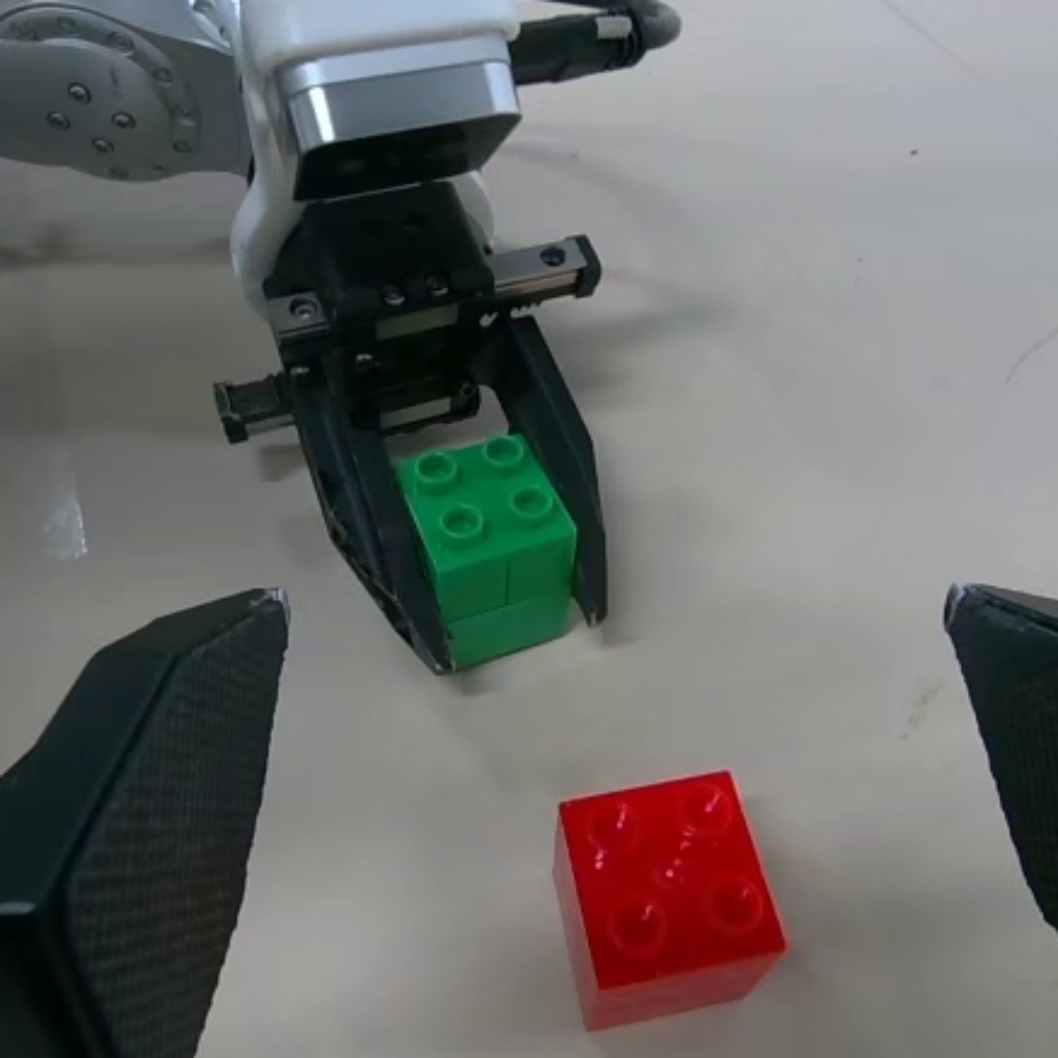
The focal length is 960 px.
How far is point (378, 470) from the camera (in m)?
0.206
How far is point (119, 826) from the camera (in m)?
0.063
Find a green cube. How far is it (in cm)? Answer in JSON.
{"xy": [495, 526], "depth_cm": 19.4}
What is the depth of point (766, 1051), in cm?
16.2
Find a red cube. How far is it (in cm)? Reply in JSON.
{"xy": [671, 926], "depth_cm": 15.0}
